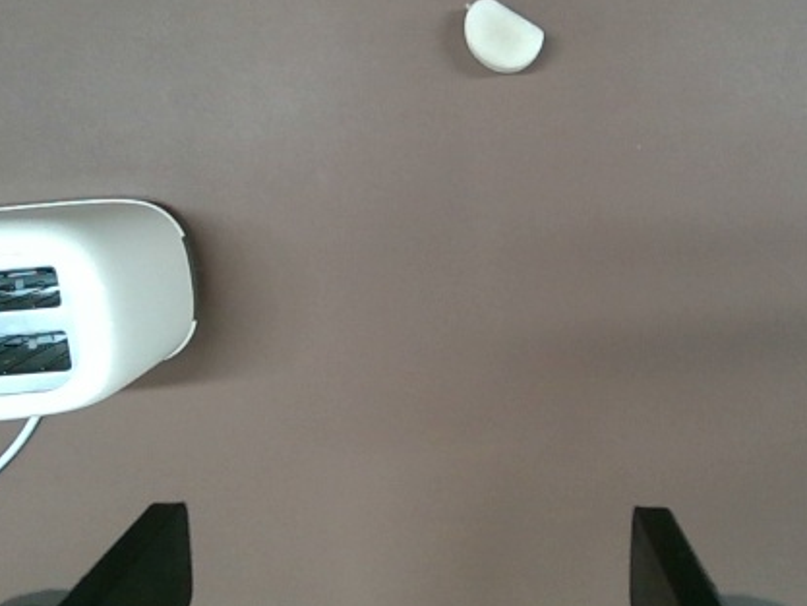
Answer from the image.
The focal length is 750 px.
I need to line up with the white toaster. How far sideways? Left by 28.6 cm.
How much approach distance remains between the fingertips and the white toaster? 32.2 cm.
